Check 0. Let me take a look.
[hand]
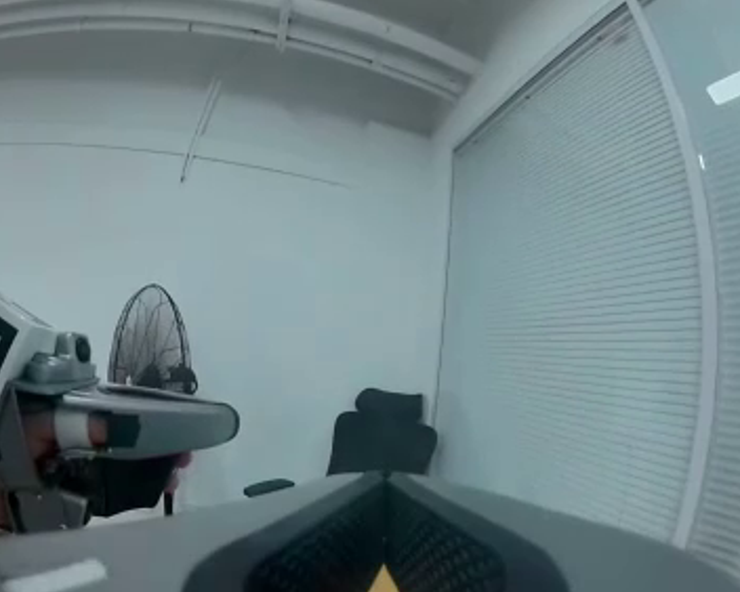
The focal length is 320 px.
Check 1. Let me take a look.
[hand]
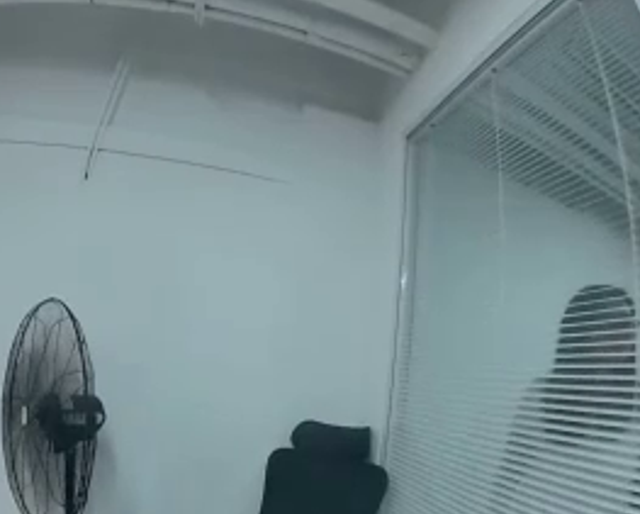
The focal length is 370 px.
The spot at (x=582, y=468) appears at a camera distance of 0.57 metres.
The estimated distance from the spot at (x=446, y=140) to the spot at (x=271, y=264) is 0.88 metres.
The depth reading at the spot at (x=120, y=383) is 1.31 metres.
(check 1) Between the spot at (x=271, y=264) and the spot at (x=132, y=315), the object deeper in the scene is the spot at (x=271, y=264).
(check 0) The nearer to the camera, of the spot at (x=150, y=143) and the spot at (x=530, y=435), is the spot at (x=530, y=435).
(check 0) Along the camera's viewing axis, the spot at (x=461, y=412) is 1.22 metres out.
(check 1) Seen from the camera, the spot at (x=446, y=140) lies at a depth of 1.41 metres.
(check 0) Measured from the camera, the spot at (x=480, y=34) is 1.44 metres away.
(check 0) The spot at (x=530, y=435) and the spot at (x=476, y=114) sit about 1.46 metres from each other.
